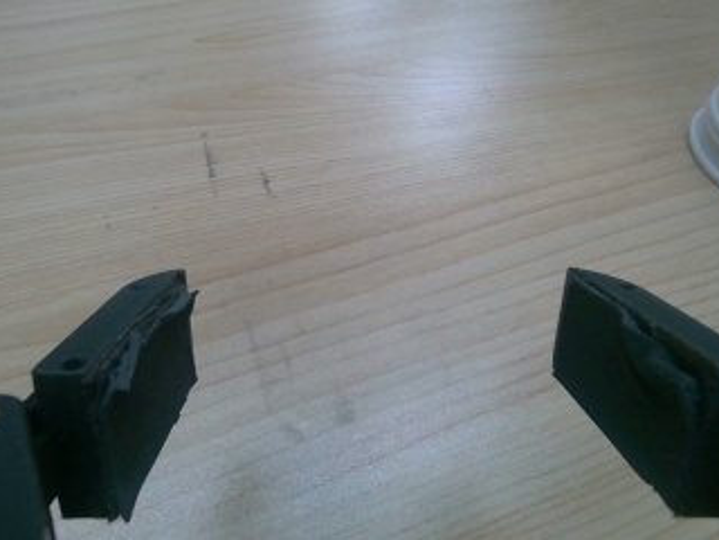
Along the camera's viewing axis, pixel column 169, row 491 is 0.126 m out.
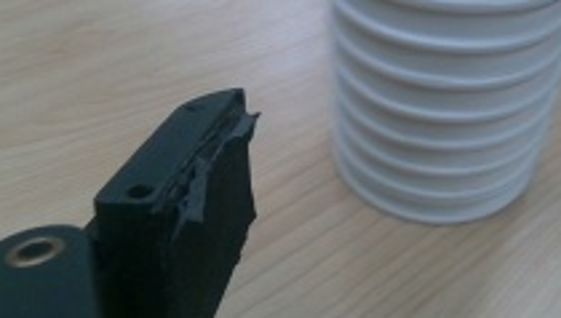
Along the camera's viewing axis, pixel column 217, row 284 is 0.089 m out.
